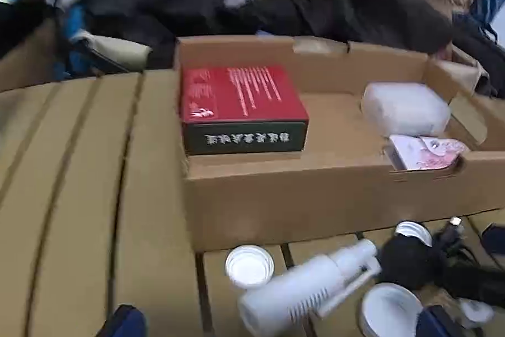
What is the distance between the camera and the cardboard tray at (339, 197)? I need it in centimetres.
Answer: Around 21.3 cm.
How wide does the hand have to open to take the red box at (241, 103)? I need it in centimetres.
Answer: Around 10.6 cm.
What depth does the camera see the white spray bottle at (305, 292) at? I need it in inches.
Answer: Around 7.3 in.
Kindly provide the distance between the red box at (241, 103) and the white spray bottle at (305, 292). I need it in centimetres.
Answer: Around 17.6 cm.
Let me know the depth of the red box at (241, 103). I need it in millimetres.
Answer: Around 284 mm.
